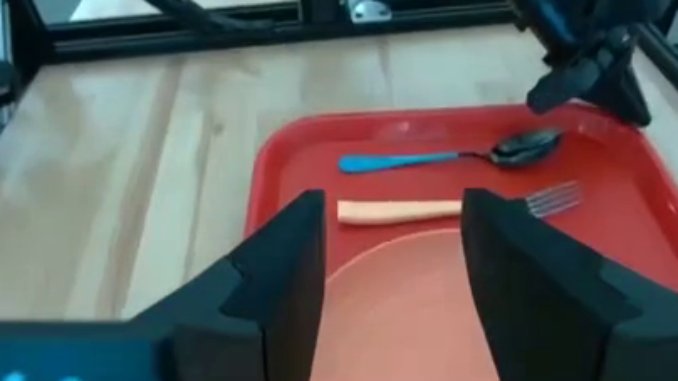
Question: Would a small leftward step of the gripper, as seen by the wrist camera, shrink its side-to-side gap to the fork at (556,198)?
Answer: no

Question: To set a sponge in the opposite half of the image from the part of the tray at (633,220), should the robot put it in the right or left half?
Answer: left

Question: Where would you grab the spoon at (529,146), its left or right side, to pull it out toward the nearest side edge of the image?
Answer: right

